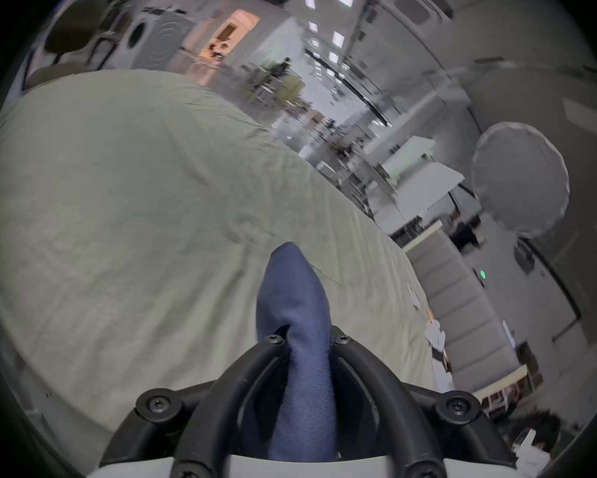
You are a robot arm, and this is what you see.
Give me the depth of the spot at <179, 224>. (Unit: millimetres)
264 millimetres.

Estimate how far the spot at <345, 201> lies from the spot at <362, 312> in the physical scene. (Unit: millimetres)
699 millimetres.

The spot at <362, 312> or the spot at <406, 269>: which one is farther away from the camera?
The spot at <406, 269>.

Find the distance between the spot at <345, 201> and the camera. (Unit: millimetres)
1027 millimetres.

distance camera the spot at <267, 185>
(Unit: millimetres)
530 millimetres.

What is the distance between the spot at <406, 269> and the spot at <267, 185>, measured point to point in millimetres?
990 millimetres.

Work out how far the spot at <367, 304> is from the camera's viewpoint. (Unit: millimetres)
496 millimetres.

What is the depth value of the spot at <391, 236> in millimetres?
2937 millimetres.

